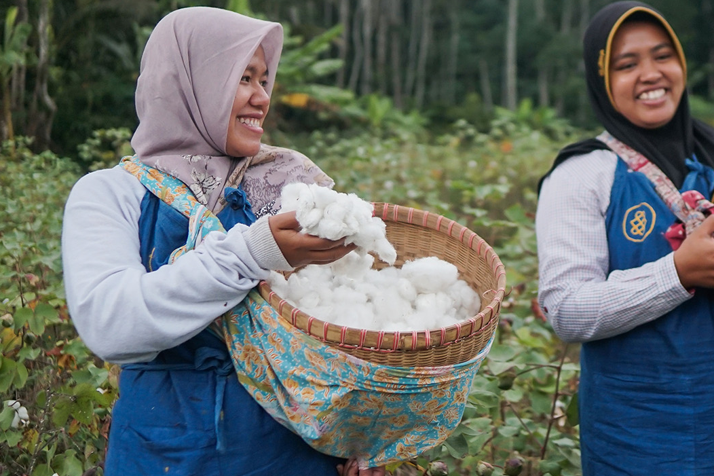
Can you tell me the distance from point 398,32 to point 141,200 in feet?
77.8

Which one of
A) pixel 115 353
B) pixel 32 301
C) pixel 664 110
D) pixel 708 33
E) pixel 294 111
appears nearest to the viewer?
pixel 115 353

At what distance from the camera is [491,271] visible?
1.36 m

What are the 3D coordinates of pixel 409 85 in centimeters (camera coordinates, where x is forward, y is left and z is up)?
(2471, -147, 421)

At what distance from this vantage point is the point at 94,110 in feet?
27.3

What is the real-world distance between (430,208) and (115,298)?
2.84m

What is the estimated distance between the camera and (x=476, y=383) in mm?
2070

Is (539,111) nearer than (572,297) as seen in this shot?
No

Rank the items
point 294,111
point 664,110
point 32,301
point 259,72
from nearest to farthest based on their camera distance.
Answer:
point 259,72, point 664,110, point 32,301, point 294,111

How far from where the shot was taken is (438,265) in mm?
1382

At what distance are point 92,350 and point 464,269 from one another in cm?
57

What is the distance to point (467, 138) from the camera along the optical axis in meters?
13.1

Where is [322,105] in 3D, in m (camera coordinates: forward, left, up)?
(12.55, 0.47, 1.84)

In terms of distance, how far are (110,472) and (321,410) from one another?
0.43 metres

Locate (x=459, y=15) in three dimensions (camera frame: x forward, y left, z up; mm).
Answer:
(26202, -3025, 6582)

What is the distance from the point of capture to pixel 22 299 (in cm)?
248

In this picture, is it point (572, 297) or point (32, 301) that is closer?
point (572, 297)

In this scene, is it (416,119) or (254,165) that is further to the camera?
(416,119)

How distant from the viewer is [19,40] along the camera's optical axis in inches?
237

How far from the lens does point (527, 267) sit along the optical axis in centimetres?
378

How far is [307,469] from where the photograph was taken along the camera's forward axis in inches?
54.0

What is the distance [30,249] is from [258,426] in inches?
71.6

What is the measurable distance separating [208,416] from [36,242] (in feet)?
6.48
